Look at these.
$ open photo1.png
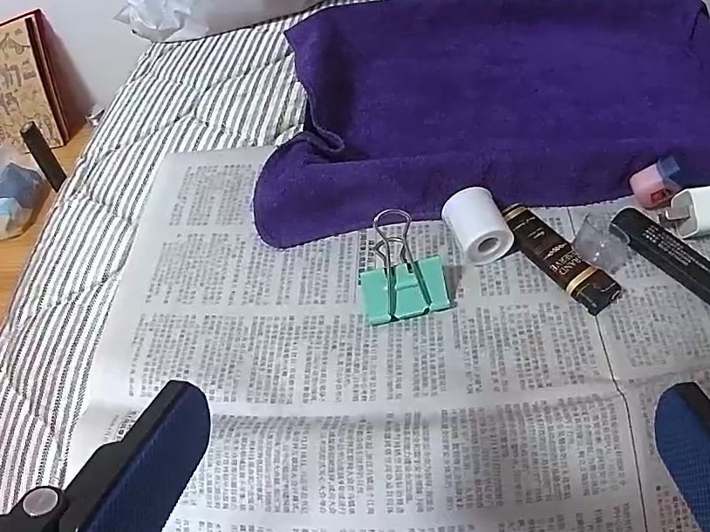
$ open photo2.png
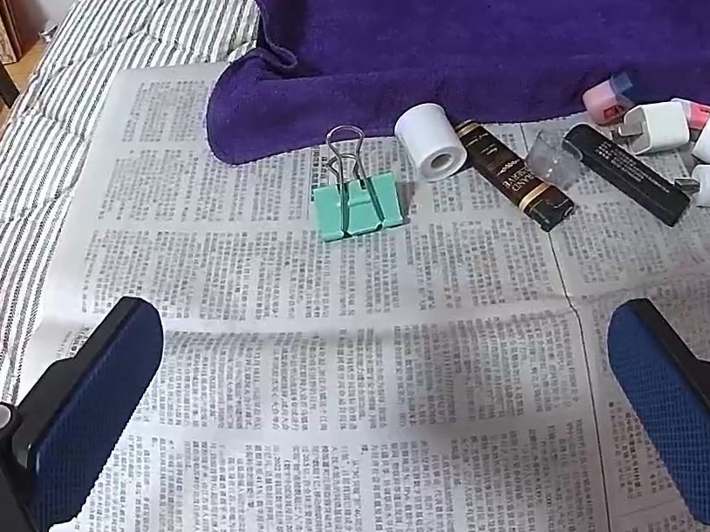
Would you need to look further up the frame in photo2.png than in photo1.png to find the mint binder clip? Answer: yes
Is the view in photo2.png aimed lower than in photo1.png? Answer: yes
